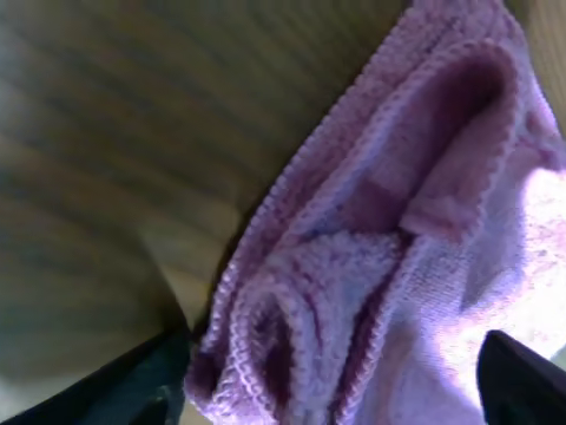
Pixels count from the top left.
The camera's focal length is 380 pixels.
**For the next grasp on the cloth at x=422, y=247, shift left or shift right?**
right

